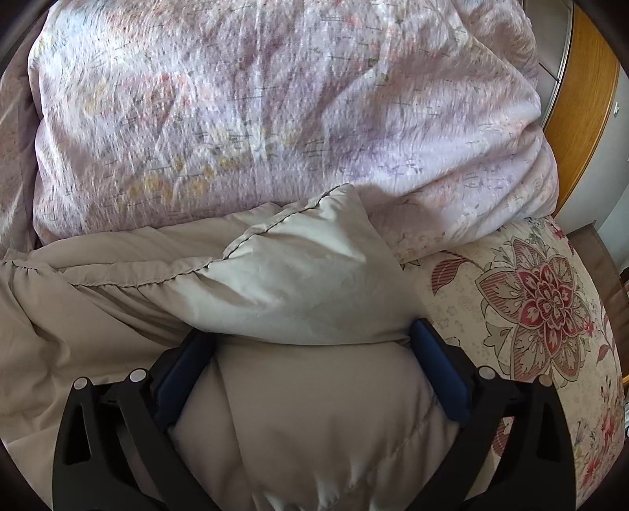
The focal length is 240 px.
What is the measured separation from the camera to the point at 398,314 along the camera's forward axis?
4.04 inches

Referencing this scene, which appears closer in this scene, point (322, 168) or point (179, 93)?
point (179, 93)

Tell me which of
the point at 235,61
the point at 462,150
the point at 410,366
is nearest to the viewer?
the point at 235,61

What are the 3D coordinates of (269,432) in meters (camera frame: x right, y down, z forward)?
(-0.016, 0.063, 0.068)

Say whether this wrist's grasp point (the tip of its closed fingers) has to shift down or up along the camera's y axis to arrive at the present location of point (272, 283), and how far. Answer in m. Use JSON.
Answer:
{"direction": "up", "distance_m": 0.026}

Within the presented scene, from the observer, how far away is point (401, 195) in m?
0.122

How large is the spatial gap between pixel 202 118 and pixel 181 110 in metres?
0.012

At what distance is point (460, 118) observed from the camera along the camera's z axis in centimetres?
10.4

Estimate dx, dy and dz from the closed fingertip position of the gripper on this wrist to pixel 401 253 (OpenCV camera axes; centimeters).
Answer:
(5.3, -3.8, 1.3)

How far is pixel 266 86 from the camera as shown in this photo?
8.0 centimetres

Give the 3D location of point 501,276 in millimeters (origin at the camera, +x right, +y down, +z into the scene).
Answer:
(155, 17, 156)

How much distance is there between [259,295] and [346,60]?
0.336ft

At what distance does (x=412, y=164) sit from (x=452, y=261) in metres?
0.086

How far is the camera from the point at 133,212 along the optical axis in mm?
105

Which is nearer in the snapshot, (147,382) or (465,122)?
(147,382)

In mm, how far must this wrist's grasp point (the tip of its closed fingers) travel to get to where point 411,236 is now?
76

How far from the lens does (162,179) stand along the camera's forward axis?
101mm

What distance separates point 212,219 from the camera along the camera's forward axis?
118mm

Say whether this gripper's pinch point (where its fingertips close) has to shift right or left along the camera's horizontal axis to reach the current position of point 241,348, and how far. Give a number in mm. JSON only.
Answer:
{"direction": "left", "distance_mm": 34}

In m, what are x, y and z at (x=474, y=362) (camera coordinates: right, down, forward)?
(0.101, 0.067, 0.117)

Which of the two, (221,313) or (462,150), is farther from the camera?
(462,150)

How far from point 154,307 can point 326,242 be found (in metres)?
0.081

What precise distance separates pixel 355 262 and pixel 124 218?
0.125 metres

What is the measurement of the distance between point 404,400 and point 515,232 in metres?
0.223

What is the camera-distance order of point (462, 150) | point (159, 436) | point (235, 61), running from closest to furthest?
point (159, 436) → point (235, 61) → point (462, 150)

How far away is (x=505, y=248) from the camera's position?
0.173m

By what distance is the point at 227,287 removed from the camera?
0.298 feet
